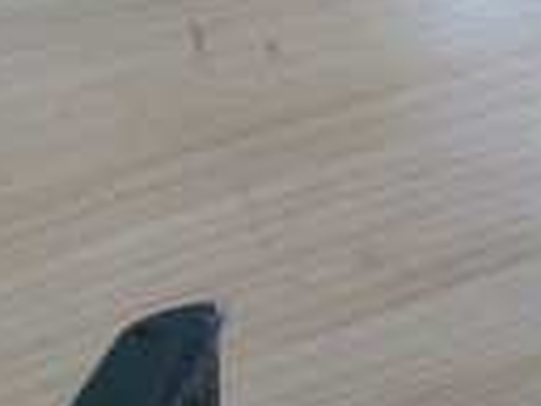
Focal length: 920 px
Q1. What's the z-distance of pixel [319, 293] from the camera, in inches? Return JSON.
A1. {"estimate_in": 7.6}

Q2. Could you check which is nearer to the camera, pixel [272, 128] or pixel [513, 200]? Return JSON.
A2. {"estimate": "pixel [513, 200]"}

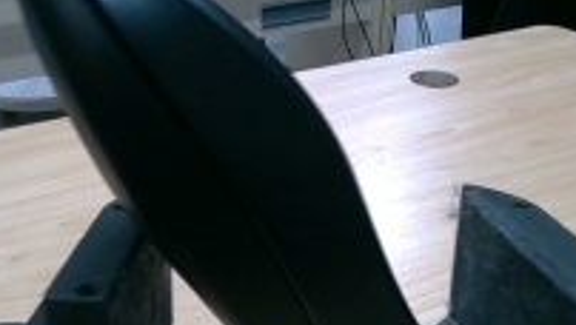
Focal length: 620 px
Q3. What's the z-distance of pixel [346, 52] from the camera, in inches? Return JSON.
A3. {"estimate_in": 72.9}

Q4. Could you check which is nearer to the camera, pixel [144, 129] or pixel [483, 323]? Return JSON.
A4. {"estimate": "pixel [144, 129]"}

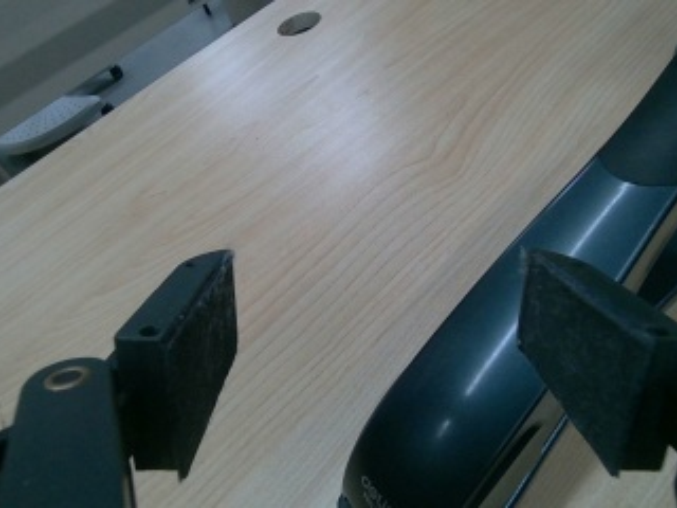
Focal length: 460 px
Q5. What's the z-distance of pixel [100, 352] from the camera, in inches? Return JSON.
A5. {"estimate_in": 11.1}

Q6. Could you check which is nearer to the camera, pixel [377, 28] or pixel [125, 75]? Return JSON.
A6. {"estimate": "pixel [377, 28]"}

